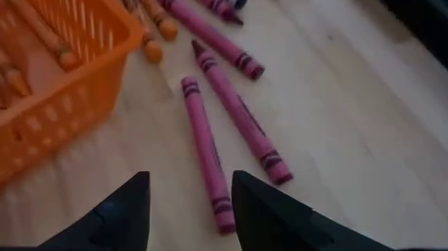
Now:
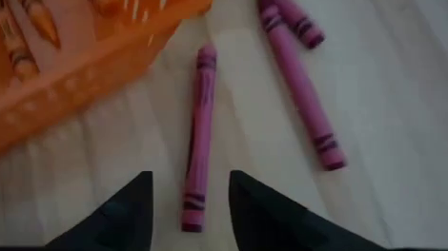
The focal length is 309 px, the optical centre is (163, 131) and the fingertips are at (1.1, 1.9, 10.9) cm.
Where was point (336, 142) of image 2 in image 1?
[278, 158]
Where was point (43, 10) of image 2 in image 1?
[18, 75]
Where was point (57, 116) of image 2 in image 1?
[33, 160]
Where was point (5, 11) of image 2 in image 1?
out of view
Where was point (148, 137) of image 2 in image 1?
[118, 173]
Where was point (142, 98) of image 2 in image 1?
[110, 139]
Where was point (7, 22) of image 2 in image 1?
out of view
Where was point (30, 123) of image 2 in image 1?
[5, 165]
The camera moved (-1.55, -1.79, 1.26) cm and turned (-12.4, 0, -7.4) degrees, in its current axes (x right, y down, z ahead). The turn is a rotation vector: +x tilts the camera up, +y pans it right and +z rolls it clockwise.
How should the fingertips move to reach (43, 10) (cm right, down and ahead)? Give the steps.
In image 1: (18, 75)
Lens distortion: small
Without the rotation = (18, 75) rotated by (12.4, 0, 7.4) degrees = (21, -18)
Parallax in y = -18 - 10 = -28 px
Pixels from centre = -18 - 131 = -149 px
Depth = (focal length · move down - pixels from centre · move ahead) / parallax = (309 · (-1.79) - (-149) · 1.26) / (-28) = (-553.11 - (-187.74)) / (-28) = -365.37 / (-28) = 13.0 cm
Right of the camera = (x - centre x) · depth / focal length = (43 - 163) · 13.0 / 309 = -5.0 cm
Down from the camera = (y - centre y) · depth / focal length = (10 - 131) · 13.0 / 309 = -5.1 cm
Offset = (right, down, depth) - fingertips = (-5.0, -5.1, 13.0) - (1.1, 1.9, 10.9) = (-6.1, -7.0, 2.1) cm
Between the fingers? no
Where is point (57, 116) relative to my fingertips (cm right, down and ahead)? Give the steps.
In image 1: (33, 160)
Lens distortion: small
Without the rotation = (33, 160) rotated by (12.4, 0, 7.4) degrees = (33, 76)
Parallax in y = 76 - 116 = -40 px
Pixels from centre = 76 - 131 = -55 px
Depth = (focal length · move down - pixels from centre · move ahead) / parallax = (309 · (-1.79) - (-55) · 1.26) / (-40) = (-553.11 - (-69.3)) / (-40) = -483.81 / (-40) = 12.1 cm
Right of the camera = (x - centre x) · depth / focal length = (57 - 163) · 12.1 / 309 = -4.2 cm
Down from the camera = (y - centre y) · depth / focal length = (116 - 131) · 12.1 / 309 = -0.6 cm
Offset = (right, down, depth) - fingertips = (-4.2, -0.6, 12.1) - (1.1, 1.9, 10.9) = (-5.3, -2.5, 1.2) cm
Between the fingers? no
